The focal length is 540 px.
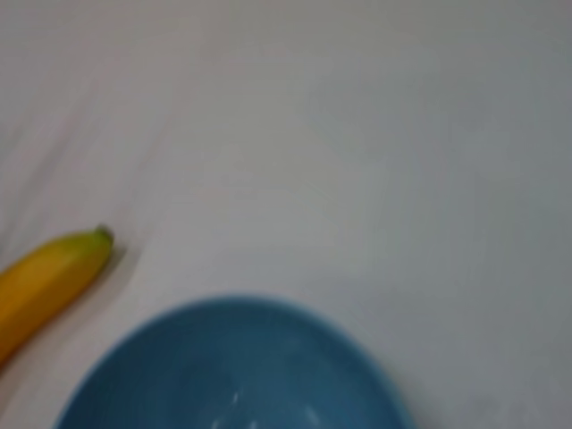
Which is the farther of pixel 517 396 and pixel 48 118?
pixel 48 118

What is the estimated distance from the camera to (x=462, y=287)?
0.829 feet

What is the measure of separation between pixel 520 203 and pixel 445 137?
0.056m

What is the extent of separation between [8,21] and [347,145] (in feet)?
1.331

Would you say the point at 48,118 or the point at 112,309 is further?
the point at 48,118

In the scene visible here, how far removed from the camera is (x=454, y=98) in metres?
0.306

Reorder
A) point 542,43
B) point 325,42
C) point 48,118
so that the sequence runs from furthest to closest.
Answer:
point 48,118, point 325,42, point 542,43

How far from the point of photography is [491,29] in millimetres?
322

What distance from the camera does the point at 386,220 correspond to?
0.929ft

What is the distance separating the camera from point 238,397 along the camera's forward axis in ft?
0.834

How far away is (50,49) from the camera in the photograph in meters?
0.480

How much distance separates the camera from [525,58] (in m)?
0.303

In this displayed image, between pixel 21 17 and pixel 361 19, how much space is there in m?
0.353

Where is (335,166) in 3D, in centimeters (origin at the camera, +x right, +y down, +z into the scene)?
(2.5, -2.8, 31.1)

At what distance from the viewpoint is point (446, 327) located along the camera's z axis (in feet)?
0.810

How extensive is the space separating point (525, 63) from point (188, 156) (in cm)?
21.0

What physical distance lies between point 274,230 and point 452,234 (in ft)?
0.316

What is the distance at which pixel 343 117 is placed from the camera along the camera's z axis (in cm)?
32.7

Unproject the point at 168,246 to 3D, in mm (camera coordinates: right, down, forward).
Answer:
(-74, 18, 326)

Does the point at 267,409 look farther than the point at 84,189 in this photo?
No

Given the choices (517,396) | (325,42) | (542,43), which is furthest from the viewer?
(325,42)

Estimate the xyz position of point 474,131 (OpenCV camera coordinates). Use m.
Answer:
(0.097, -0.045, 0.291)

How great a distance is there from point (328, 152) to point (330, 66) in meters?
0.069
